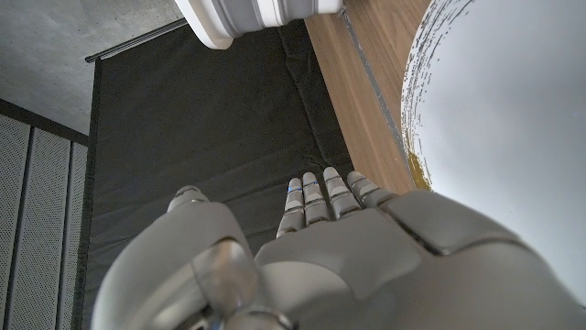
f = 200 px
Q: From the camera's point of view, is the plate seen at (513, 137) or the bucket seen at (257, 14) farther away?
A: The bucket
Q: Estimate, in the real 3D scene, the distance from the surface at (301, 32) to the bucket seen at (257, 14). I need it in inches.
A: 21.6 in
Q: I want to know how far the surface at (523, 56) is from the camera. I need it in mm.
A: 135 mm
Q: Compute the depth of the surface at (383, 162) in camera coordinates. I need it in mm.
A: 390 mm
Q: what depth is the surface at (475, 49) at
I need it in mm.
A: 163 mm
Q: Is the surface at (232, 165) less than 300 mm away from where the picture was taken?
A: No
